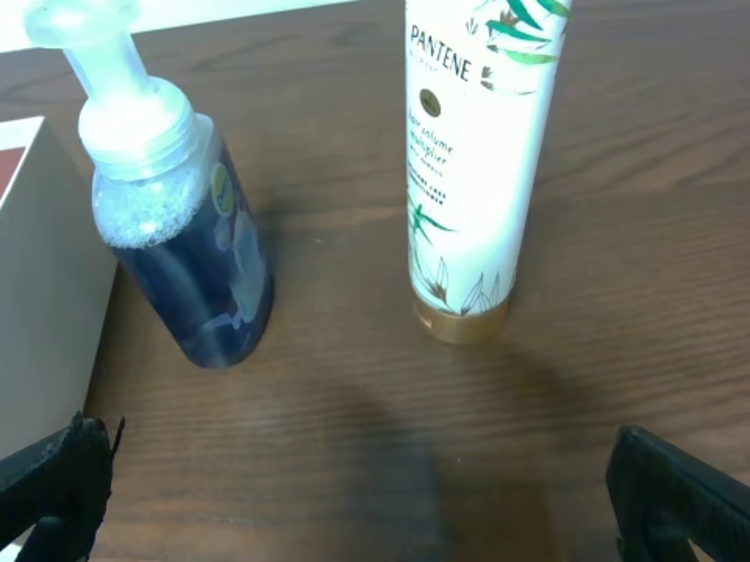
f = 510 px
A hand sweeping in sideways from the right side of the frame would come level with which one first, the white Pantene tube at <482, 49> or the foam pump bottle at <169, 203>?

the white Pantene tube

The gripper is over the white Pantene tube at <482, 49> and must go to the foam pump bottle at <169, 203>. Which way across the image should it move, right or left?

left

